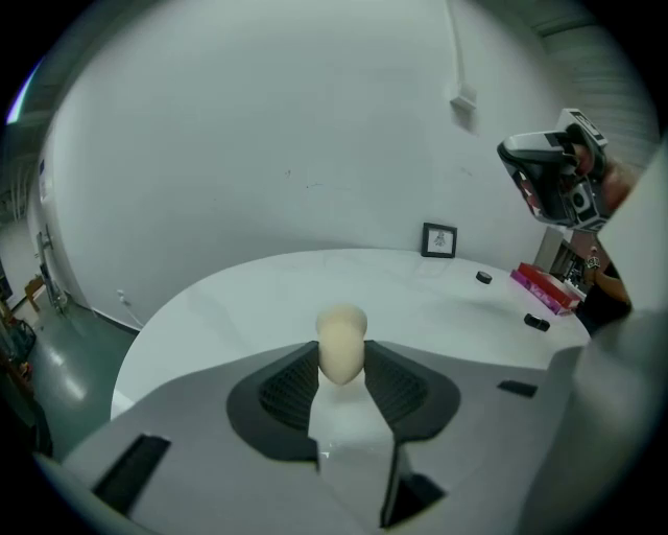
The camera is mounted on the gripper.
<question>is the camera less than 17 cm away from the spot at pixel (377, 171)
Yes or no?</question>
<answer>no</answer>
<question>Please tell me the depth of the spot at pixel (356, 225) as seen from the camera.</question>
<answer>47.8 cm</answer>
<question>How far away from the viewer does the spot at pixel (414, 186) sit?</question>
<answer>43.3 cm</answer>
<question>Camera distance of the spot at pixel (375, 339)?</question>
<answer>20.8 cm</answer>
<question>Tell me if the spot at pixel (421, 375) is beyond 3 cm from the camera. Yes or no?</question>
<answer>yes</answer>
